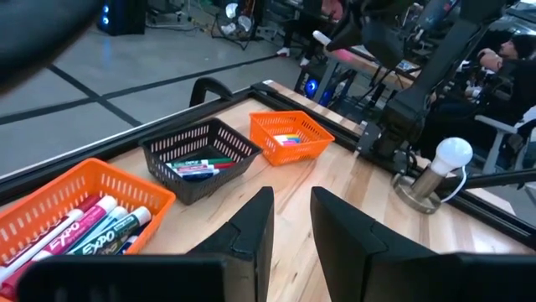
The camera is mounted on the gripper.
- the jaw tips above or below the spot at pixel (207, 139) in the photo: Below.
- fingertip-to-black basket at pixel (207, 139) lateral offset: 12.2 cm left.
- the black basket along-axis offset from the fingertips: 36.3 cm.
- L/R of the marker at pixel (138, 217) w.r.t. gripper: Left.
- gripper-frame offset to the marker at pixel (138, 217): 15.3 cm left / 11.0 cm down / 15.5 cm forward.
